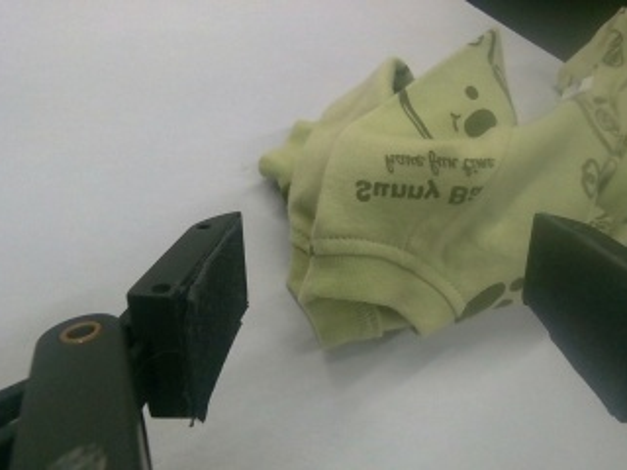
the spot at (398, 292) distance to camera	14 cm
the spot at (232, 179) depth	21 cm
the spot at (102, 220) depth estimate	18 cm
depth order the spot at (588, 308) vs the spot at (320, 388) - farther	The spot at (320, 388)
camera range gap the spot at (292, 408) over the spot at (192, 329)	7 cm
